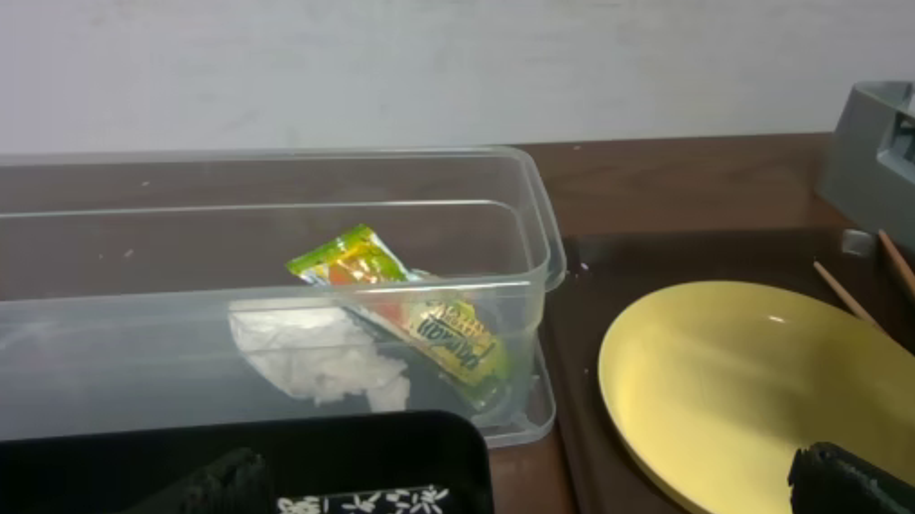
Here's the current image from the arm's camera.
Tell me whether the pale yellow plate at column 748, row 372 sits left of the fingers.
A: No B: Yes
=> A
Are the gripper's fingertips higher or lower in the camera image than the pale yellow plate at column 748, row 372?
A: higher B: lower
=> B
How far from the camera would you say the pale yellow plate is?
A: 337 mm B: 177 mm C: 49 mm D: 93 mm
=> A
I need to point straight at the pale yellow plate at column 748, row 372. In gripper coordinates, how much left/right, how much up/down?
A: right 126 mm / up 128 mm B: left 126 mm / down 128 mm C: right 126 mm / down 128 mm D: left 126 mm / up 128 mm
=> C
